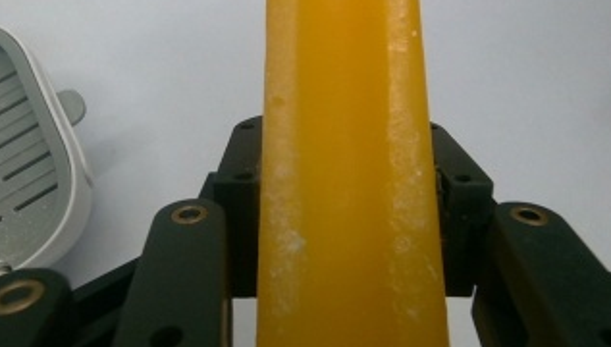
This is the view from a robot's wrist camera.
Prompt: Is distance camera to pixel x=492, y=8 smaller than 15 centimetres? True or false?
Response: false

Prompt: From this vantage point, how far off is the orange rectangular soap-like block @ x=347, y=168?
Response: 7.7 centimetres

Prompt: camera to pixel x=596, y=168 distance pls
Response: 27.9 centimetres

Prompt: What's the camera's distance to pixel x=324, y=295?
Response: 7.1 centimetres

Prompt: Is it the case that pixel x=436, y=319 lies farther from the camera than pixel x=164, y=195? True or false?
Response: false

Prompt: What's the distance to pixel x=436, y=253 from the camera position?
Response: 7.3 centimetres

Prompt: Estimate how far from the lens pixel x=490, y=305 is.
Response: 7.8 centimetres

